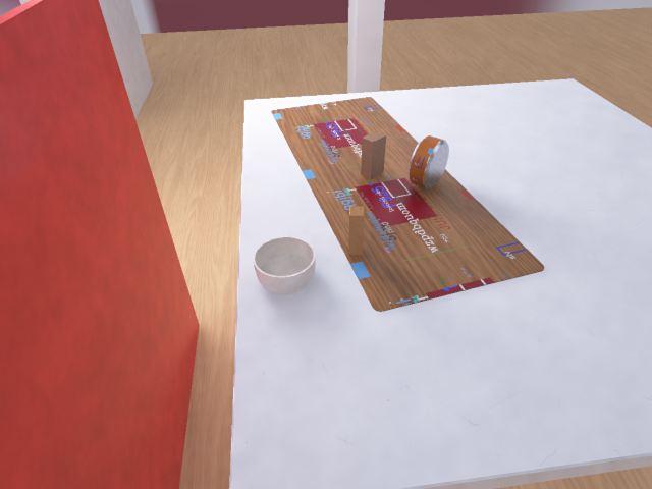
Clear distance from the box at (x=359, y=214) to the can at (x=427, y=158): 162 millimeters
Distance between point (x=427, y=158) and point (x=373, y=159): 99 millimeters
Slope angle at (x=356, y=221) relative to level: 90 deg
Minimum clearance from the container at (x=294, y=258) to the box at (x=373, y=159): 233 millimeters
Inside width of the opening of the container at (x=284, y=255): 77 millimeters
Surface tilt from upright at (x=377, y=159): 0 deg
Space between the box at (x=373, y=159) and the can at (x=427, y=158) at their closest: 61 millimeters
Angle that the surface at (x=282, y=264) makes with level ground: 0 deg
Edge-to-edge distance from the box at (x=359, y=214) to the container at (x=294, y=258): 54 millimeters
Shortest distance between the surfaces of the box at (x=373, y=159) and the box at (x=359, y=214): 182 millimeters
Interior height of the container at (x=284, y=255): 30 millimeters
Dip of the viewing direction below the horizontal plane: 40 deg
